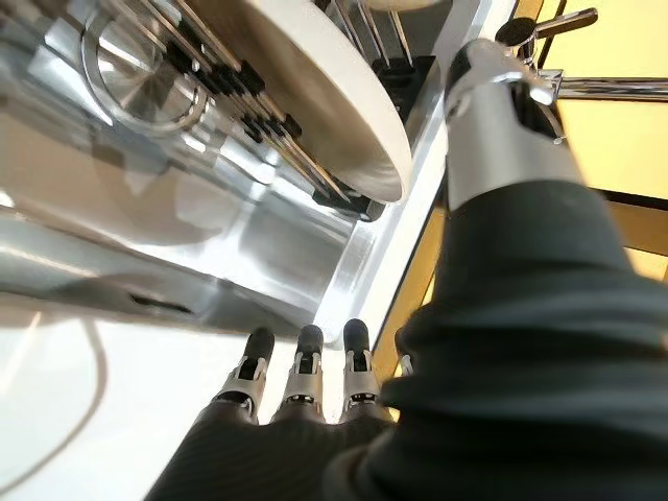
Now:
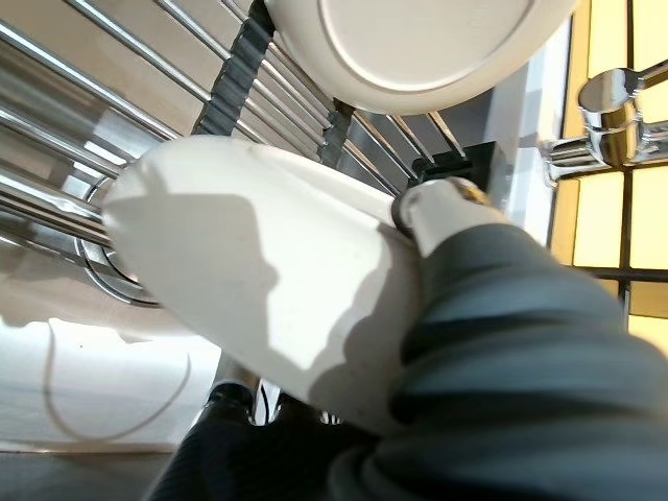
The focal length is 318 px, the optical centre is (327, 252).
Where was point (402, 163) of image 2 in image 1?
[363, 57]
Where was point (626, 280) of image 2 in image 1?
hidden
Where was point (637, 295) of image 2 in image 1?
hidden
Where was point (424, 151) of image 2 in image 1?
[383, 53]
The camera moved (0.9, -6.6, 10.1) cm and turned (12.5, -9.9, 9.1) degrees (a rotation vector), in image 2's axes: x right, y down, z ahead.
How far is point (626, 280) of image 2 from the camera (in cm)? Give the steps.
Match in image 1: hidden, so can't triangulate
Estimated depth ≈ 30.0 cm
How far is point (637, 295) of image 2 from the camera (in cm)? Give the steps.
Match in image 1: hidden, so can't triangulate
Estimated depth ≈ 29.3 cm
